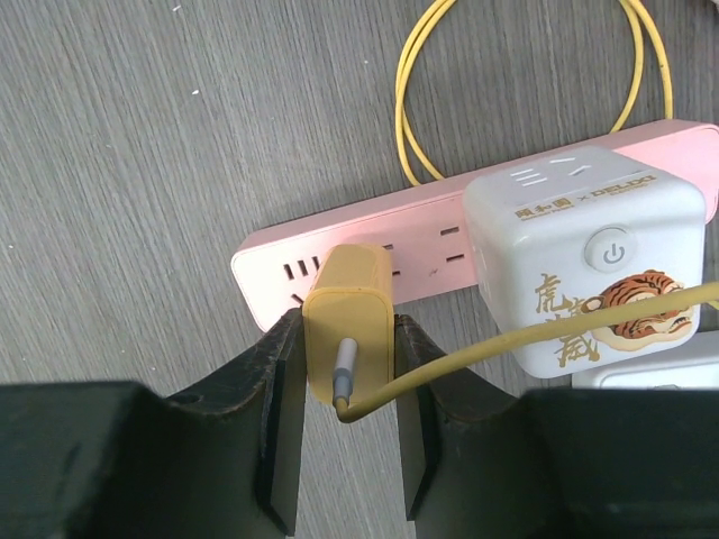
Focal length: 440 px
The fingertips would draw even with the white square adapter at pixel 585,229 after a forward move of 0.6 cm.
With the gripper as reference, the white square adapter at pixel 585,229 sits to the right.
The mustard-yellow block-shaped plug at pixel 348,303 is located 2.1 cm from the end effector's fingertips.
